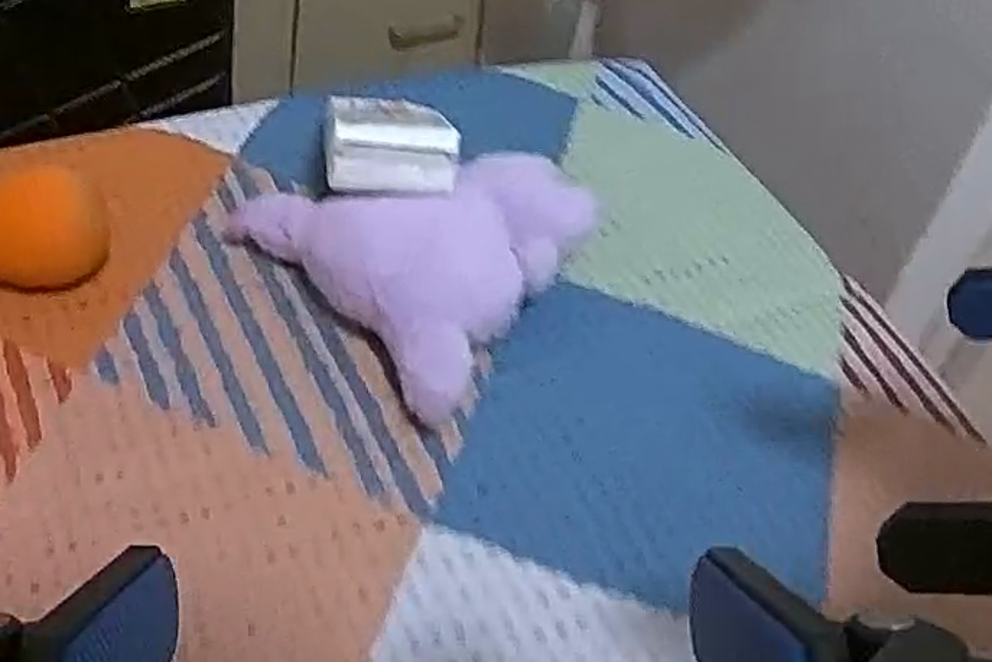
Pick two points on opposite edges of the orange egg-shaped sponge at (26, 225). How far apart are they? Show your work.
Actual size ≈ 4.1 cm
Opposite edges: (0, 183), (65, 288)
Apparent size = √((65 - 0)² + (288 - 183)²) = 123 px
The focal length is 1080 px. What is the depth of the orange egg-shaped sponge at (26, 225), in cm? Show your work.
Depth = focal length · actual size / apparent size = 1080 · 4.1 / 123 = 36.0 cm
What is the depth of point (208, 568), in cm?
29.3
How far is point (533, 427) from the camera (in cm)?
34.4
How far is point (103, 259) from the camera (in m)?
0.362
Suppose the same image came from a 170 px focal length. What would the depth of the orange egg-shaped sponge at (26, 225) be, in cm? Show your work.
Depth = focal length · actual size / apparent size = 170 · 4.1 / 123 = 5.7 cm
